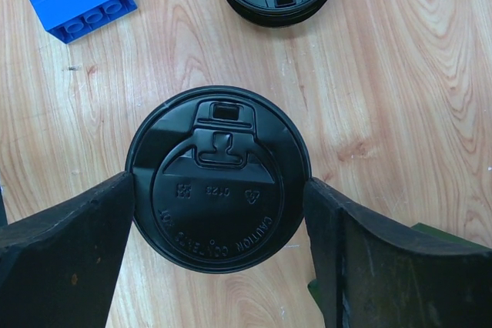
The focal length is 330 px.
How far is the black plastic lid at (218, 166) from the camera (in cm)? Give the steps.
Actual span ~ 7.9 cm
Opposite edges: (206, 87), (234, 271)
Span in pixels = sqrt((234 - 206)**2 + (271 - 87)**2) = 186 px
Depth = focal length * actual span / span in pixels = 330 * 7.9 / 186 = 14.0 cm
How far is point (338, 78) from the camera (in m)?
0.271
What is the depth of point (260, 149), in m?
0.138
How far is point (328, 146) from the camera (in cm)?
27.0
